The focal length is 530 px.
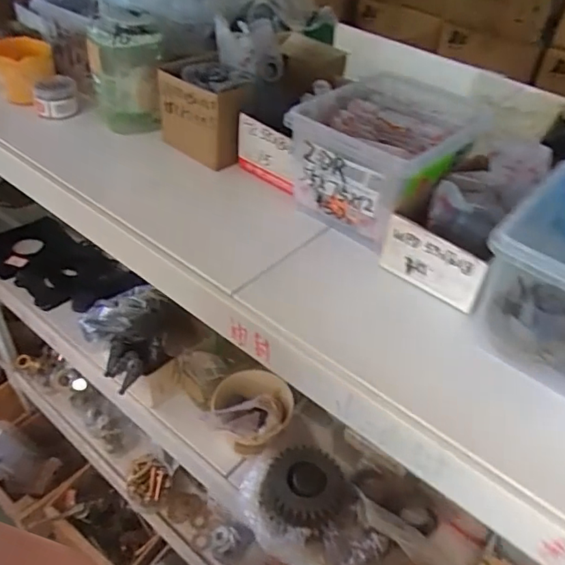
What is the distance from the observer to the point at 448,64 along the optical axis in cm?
104.8

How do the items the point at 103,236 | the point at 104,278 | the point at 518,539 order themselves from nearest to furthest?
the point at 518,539
the point at 103,236
the point at 104,278

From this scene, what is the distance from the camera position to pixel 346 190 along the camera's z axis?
21.83 inches

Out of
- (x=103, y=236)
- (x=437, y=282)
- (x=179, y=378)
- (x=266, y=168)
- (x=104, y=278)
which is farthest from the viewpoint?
(x=104, y=278)

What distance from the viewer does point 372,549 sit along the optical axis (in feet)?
2.087

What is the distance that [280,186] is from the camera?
0.654m

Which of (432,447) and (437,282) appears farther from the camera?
(437,282)

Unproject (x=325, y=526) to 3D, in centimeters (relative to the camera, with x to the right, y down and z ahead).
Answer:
(5.3, 29.6, 64.9)

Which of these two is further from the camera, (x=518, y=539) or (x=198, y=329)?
(x=198, y=329)

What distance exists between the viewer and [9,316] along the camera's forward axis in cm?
115.3

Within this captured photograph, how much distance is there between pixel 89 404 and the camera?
1.117m

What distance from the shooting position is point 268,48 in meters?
0.636

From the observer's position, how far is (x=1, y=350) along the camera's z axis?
1.174m

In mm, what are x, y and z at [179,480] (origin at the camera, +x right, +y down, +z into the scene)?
(-209, 400, 1078)

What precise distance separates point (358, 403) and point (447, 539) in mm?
396

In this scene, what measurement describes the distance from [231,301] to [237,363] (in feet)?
1.217

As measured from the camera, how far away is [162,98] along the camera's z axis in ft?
2.203

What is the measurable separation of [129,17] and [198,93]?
0.126 meters

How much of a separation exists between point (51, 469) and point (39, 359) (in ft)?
0.843

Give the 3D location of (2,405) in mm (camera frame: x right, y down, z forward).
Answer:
(-702, 309, 1339)

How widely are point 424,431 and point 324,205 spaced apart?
10.67 inches

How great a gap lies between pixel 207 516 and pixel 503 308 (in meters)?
0.819

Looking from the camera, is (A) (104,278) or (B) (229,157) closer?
(B) (229,157)
